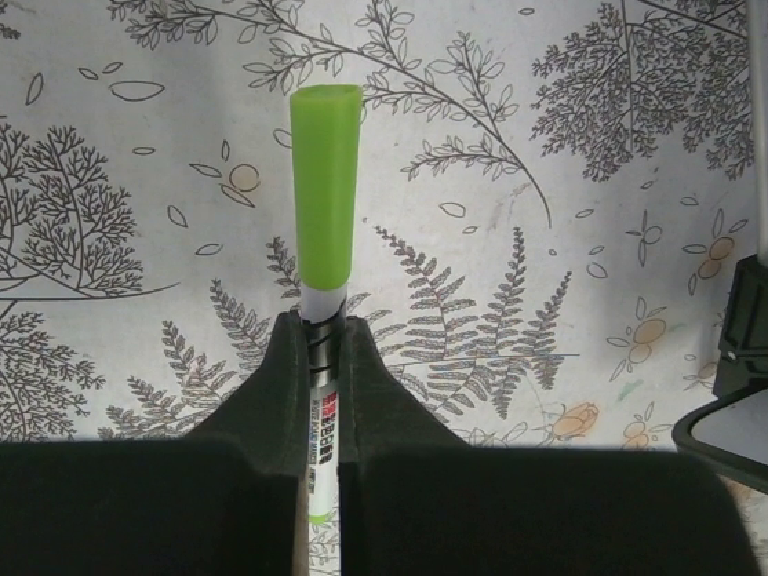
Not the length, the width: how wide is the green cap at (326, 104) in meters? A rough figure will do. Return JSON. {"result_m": 0.01}
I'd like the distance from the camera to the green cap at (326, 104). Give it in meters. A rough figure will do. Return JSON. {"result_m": 0.10}
